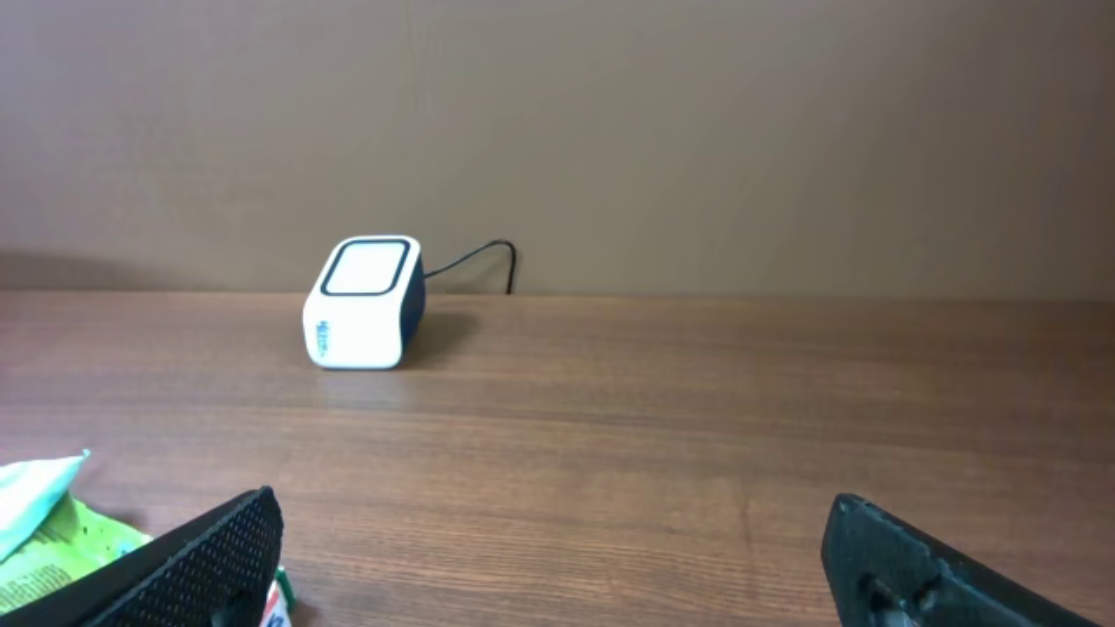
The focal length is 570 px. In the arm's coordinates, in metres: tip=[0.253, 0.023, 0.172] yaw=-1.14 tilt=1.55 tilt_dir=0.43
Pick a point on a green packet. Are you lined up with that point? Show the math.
Green packet: pixel (79, 539)
Spot straight below the gripper: below the image
Gap right in the image ≈ -0.266 m
Gap up in the image ≈ 0.153 m
Image right, in the arm's axes = (cos(yaw), sin(yaw)) = (cos(-1.14), sin(-1.14)) = (0.418, -0.909)
Image up, in the arm's axes = (-sin(yaw), cos(yaw)) = (0.909, 0.418)
Move = gap right × image right + gap up × image up = -0.266 × (0.418, -0.909) + 0.153 × (0.909, 0.418) = (0.028, 0.306) m
Target = tip + move = (0.253, 0.023) + (0.028, 0.306) = (0.281, 0.329) m
Length of the move = √(0.028² + 0.306²) = 0.307 m
Lined up (within 0.02 m)? 0.307 ≥ 0.02, so no
